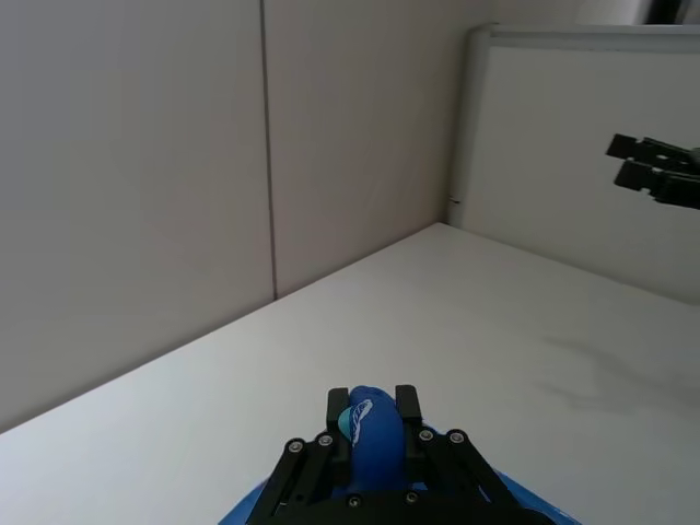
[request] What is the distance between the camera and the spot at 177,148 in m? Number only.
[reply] 0.427
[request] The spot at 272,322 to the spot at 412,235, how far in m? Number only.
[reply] 0.377
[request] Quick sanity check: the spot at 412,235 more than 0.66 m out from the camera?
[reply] Yes
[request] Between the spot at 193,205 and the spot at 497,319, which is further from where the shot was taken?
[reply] spot at 497,319
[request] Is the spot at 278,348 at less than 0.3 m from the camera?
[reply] No
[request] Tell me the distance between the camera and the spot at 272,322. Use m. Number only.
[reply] 0.546
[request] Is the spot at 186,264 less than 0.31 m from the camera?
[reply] No
